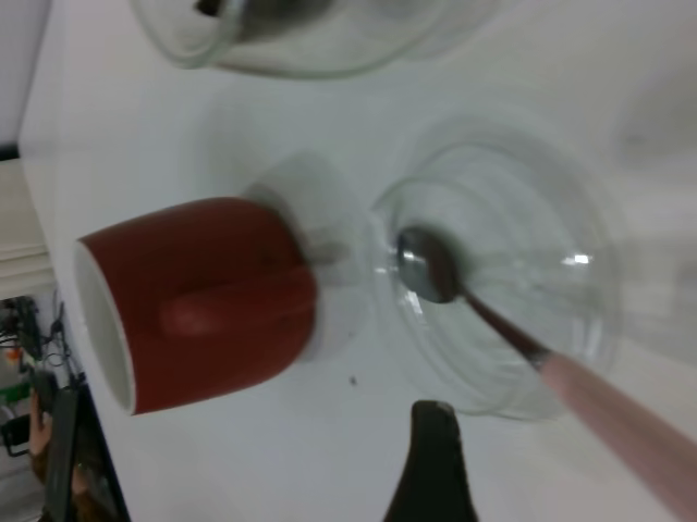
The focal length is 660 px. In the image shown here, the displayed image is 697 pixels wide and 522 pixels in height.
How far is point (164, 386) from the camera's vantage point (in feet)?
0.898

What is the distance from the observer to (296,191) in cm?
29.9

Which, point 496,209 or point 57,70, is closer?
point 496,209

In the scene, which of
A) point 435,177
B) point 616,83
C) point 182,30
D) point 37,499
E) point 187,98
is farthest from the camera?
point 37,499

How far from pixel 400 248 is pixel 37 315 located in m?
1.625

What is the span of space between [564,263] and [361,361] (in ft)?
0.411

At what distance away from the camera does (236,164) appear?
0.343 metres

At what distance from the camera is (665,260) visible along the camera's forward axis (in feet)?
0.532

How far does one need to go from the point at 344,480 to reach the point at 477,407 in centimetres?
12.3

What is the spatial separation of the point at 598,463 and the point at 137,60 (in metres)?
0.358

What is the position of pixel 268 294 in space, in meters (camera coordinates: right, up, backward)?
(-0.028, -0.010, -0.252)

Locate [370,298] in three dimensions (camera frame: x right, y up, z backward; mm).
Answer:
(12, -13, -272)

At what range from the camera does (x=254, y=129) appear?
1.042 ft

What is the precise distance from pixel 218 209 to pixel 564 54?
176 millimetres

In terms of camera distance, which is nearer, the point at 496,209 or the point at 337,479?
the point at 496,209

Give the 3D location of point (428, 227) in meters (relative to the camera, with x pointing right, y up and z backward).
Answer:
(0.030, 0.014, -0.230)

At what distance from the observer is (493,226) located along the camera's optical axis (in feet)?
0.674

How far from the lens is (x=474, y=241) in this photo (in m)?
0.214

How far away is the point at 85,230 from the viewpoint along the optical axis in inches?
26.06

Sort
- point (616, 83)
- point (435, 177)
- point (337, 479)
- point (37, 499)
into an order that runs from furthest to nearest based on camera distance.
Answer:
point (37, 499)
point (337, 479)
point (435, 177)
point (616, 83)

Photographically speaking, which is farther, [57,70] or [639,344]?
[57,70]

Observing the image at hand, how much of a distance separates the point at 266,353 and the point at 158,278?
0.060 m

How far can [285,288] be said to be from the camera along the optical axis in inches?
10.06
